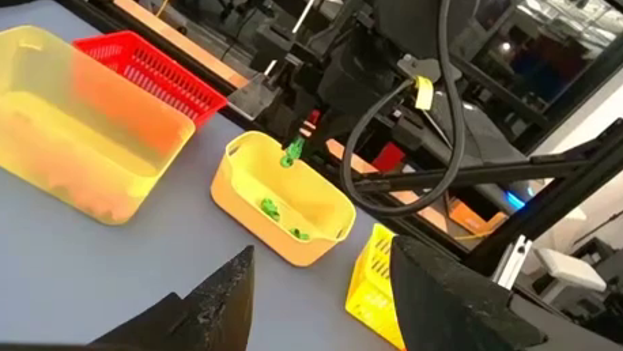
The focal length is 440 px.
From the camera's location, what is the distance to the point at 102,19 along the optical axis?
602mm

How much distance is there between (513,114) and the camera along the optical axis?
363.6cm

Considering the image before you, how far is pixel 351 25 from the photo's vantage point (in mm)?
370

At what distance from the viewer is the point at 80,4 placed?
59.3 cm

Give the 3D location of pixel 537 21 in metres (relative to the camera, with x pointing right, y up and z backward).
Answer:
(1.680, 1.154, -3.433)

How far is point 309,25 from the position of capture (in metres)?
0.94

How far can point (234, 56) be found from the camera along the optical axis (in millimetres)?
3370

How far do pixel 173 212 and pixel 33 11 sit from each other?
34.9cm

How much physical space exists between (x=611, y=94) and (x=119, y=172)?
3.53 m

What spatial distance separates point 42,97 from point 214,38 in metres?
3.19

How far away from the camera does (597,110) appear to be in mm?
3130

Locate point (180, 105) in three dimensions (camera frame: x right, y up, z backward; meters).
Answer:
(-0.166, 0.088, -0.541)

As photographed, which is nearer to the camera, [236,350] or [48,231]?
[236,350]

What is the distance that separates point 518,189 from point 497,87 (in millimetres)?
2950

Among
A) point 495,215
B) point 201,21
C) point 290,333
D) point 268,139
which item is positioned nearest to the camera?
point 290,333

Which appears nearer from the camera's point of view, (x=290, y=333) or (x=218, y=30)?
(x=290, y=333)

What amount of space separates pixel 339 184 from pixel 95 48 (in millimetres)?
360

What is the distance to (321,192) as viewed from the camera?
0.52 m

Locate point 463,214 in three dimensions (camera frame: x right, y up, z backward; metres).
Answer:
(0.317, -0.082, -0.960)

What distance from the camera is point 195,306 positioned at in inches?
2.60

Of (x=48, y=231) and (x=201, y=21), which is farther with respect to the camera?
(x=201, y=21)

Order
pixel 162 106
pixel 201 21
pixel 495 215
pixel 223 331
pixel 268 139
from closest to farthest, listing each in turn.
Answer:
pixel 223 331 < pixel 162 106 < pixel 268 139 < pixel 495 215 < pixel 201 21

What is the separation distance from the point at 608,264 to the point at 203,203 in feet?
8.85
